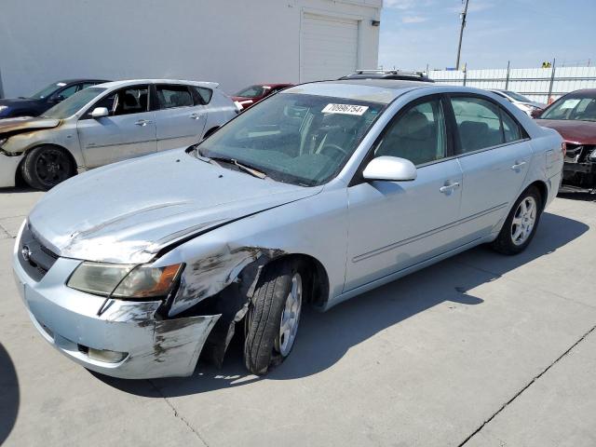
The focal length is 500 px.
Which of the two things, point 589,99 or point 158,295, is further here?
point 589,99

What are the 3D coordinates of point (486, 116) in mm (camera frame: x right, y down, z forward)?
(1621, -917, 4293)

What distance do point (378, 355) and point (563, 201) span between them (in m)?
5.40

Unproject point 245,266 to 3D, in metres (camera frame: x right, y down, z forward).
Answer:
(-0.27, 0.22, 2.59)

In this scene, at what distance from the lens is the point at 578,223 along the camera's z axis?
605cm

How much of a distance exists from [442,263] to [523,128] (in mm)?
1441

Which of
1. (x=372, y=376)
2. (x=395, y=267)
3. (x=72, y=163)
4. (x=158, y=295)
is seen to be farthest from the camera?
(x=72, y=163)

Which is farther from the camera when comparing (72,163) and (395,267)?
(72,163)

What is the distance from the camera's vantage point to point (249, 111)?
13.6 feet

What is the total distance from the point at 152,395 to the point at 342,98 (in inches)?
92.2

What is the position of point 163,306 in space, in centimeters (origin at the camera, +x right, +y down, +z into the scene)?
(-63, 39, 233)

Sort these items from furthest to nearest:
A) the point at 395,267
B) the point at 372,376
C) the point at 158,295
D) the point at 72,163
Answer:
the point at 72,163
the point at 395,267
the point at 372,376
the point at 158,295

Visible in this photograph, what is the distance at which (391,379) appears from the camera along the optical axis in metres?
2.85

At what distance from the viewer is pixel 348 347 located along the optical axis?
10.4 ft

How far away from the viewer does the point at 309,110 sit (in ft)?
12.0

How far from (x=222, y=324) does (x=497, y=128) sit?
3.09m

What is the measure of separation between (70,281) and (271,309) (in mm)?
1003

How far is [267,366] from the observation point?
9.09 feet

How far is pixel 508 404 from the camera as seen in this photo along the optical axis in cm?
268

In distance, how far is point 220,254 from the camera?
247 cm

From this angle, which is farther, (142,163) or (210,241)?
(142,163)

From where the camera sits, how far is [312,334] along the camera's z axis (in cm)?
330

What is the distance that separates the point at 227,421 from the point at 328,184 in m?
1.43
